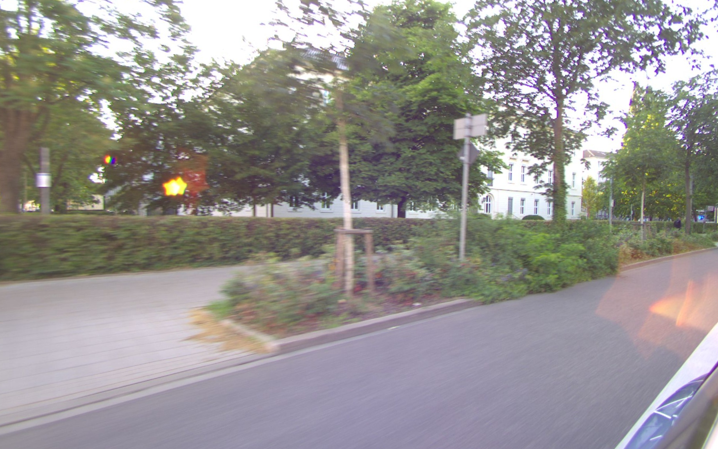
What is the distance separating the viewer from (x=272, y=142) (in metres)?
14.9

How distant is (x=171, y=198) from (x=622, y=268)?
17.2 m

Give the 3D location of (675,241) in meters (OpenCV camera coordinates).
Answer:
(14.38, 0.75, 17.81)

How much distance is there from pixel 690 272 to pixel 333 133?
1156 cm

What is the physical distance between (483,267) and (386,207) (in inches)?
1129

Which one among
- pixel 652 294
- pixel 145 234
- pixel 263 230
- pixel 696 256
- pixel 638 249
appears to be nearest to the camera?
pixel 652 294

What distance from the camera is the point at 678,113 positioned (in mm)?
23659

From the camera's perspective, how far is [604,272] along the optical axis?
1092 centimetres

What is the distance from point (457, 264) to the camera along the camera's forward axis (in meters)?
7.62

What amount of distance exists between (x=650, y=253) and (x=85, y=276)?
1922 cm

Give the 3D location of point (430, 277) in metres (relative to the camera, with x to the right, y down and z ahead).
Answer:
(1.35, 0.96, 7.40)

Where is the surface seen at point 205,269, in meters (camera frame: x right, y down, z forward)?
(-3.86, 1.08, 9.68)

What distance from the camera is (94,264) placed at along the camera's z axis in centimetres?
848

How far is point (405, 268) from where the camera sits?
6.63 meters

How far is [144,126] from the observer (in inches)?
695

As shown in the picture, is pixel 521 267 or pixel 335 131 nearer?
pixel 335 131

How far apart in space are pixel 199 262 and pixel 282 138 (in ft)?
20.9

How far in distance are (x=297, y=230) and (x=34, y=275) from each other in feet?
20.6

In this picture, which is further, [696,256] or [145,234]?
[696,256]

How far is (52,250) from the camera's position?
28.6 ft

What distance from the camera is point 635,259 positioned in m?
14.0

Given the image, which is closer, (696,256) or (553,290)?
(553,290)

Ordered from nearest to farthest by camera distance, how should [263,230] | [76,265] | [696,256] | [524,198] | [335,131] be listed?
[335,131] < [76,265] < [263,230] < [696,256] < [524,198]
